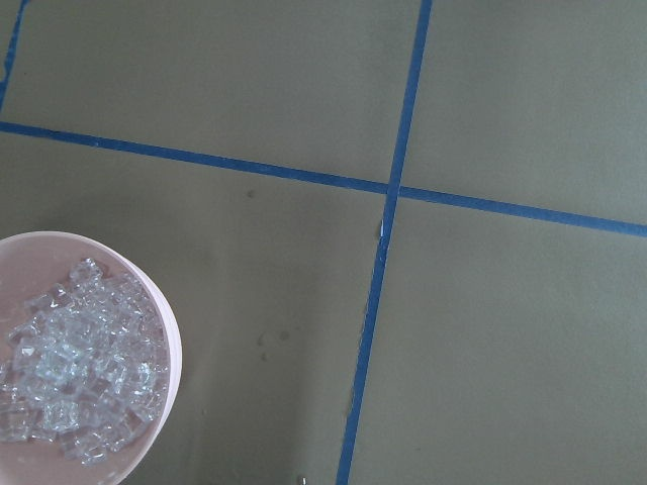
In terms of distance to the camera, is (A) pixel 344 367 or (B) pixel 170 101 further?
(B) pixel 170 101

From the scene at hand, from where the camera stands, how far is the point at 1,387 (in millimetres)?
394

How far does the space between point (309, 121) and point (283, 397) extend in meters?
0.256

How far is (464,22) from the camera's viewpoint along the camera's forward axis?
1.457 ft

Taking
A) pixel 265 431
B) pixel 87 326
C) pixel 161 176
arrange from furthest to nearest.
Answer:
pixel 161 176 → pixel 265 431 → pixel 87 326

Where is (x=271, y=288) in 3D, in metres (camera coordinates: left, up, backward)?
(0.049, -0.044, -0.430)

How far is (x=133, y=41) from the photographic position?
1.526 feet

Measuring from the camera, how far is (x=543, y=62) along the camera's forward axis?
0.435 meters

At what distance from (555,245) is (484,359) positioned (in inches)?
4.72

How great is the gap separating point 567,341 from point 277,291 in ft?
0.851

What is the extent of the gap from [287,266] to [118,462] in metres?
0.209

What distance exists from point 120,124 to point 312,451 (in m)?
0.357

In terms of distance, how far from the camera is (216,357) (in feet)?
1.399

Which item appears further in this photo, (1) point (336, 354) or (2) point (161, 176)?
(2) point (161, 176)

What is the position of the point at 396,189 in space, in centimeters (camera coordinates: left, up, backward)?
(-6.6, 4.8, -43.2)

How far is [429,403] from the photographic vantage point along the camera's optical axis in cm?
41.0

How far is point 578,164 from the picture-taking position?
1.387ft

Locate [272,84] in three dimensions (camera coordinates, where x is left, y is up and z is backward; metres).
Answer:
(0.050, 0.151, -0.450)

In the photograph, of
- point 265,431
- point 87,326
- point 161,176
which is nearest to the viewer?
point 87,326

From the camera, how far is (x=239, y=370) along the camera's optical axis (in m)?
0.424

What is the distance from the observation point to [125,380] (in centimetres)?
38.1

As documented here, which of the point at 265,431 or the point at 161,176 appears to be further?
the point at 161,176

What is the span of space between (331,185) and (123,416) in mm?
265
